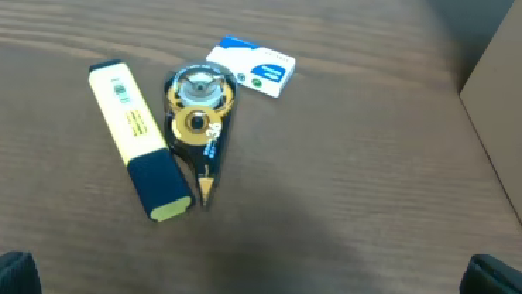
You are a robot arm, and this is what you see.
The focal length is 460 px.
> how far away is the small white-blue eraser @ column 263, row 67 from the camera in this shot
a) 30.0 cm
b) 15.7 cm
a
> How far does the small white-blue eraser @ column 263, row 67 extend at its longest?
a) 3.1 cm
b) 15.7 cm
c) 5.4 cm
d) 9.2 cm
c
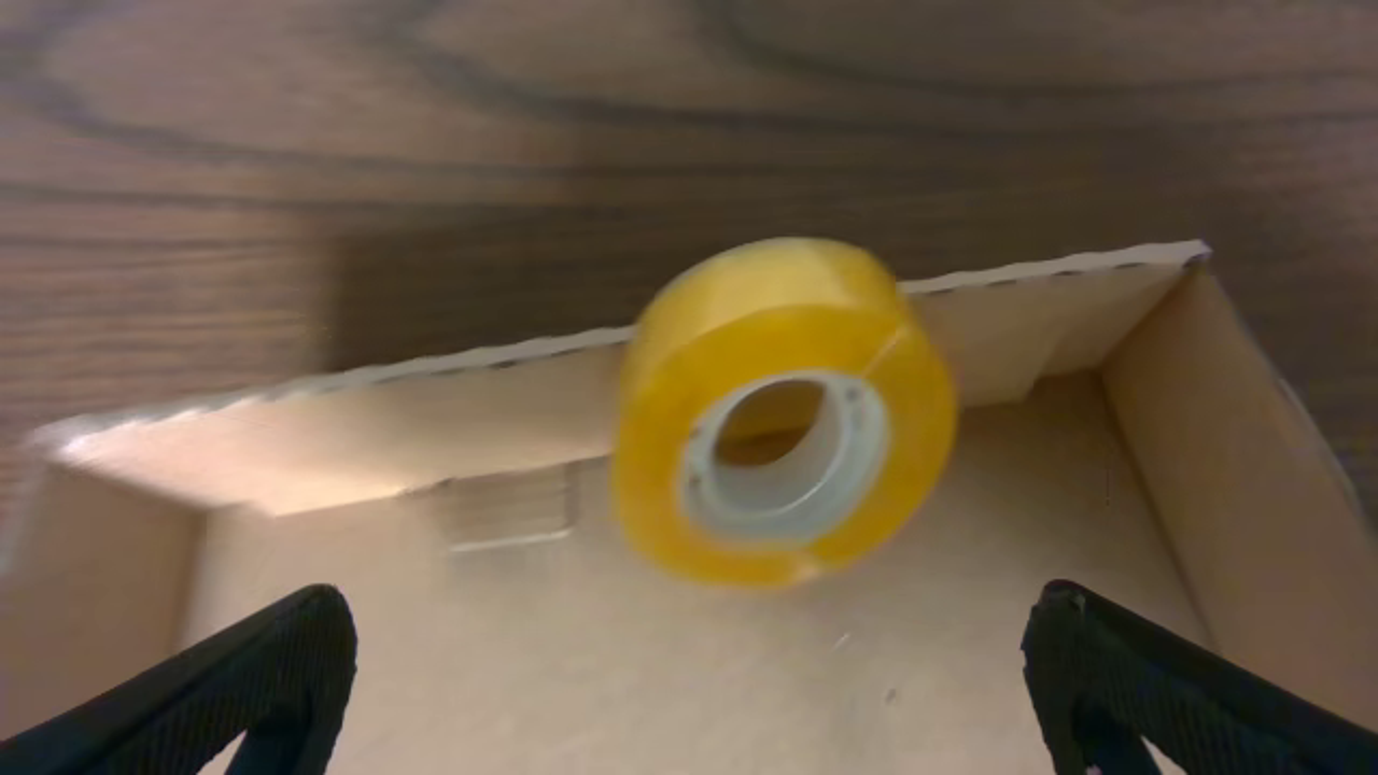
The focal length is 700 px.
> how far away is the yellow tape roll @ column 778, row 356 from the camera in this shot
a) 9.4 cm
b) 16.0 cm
a
